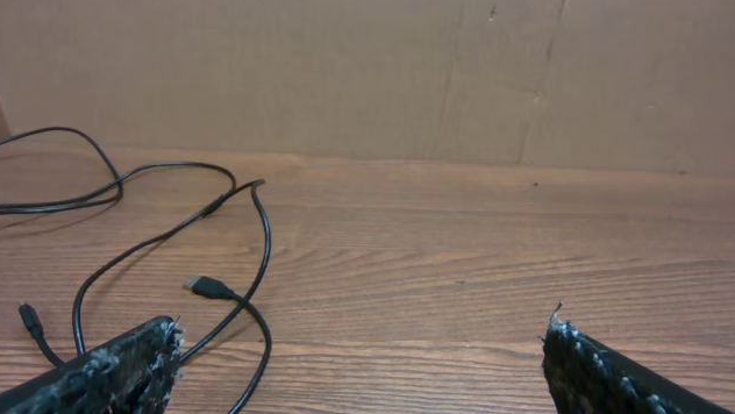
What's the 3D distance the brown cardboard wall at pixel (x=342, y=66) to the spot at pixel (x=469, y=293) (inches)?
14.8 inches
the depth at the brown cardboard wall at pixel (x=342, y=66) (inches)?
22.0 inches
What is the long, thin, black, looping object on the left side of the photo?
It is a cable.
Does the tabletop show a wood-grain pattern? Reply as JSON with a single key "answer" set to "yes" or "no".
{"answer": "yes"}
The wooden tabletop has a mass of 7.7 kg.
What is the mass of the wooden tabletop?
The wooden tabletop has a mass of 7.7 kg.
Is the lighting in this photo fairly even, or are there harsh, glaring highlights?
The lighting is fairly even and soft, with no harsh glare.
